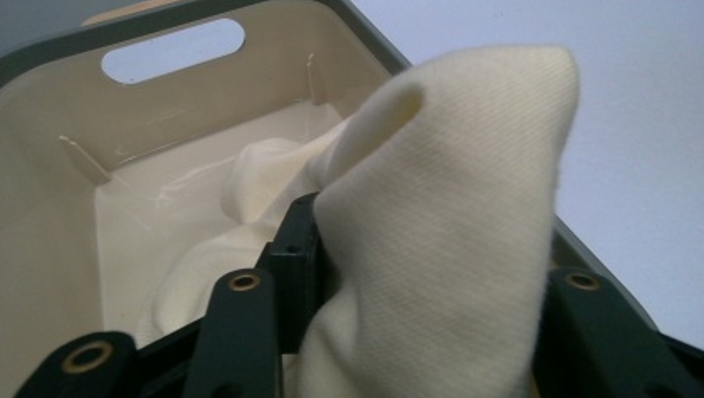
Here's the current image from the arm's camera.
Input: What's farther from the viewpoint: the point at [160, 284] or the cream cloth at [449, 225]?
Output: the point at [160, 284]
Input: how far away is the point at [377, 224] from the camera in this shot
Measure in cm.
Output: about 6.5 cm
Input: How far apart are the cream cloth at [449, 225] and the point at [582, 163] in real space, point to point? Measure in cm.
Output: about 22.7 cm
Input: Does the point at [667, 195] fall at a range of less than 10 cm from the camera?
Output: no
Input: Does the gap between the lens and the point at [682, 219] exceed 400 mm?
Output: no
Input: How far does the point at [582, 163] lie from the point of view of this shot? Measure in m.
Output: about 0.238 m
